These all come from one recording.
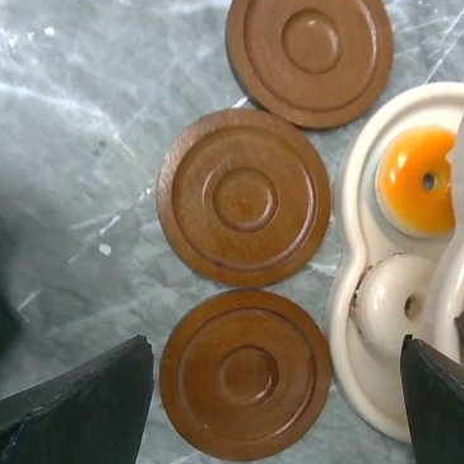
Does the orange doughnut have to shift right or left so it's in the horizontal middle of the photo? left
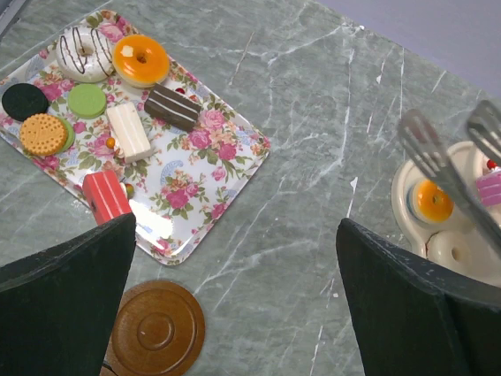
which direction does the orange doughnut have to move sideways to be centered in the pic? right
